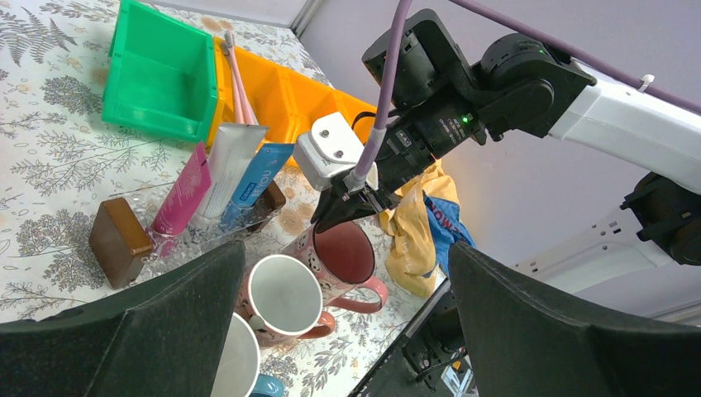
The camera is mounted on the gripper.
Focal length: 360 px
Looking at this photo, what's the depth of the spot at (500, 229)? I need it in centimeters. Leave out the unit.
81.6

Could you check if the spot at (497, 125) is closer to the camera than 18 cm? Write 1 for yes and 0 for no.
0

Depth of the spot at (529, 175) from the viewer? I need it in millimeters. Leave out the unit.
756

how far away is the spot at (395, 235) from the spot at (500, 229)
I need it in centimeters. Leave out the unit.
29.5

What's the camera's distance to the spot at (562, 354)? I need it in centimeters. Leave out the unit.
7.0

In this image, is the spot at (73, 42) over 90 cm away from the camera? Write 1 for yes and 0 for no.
0

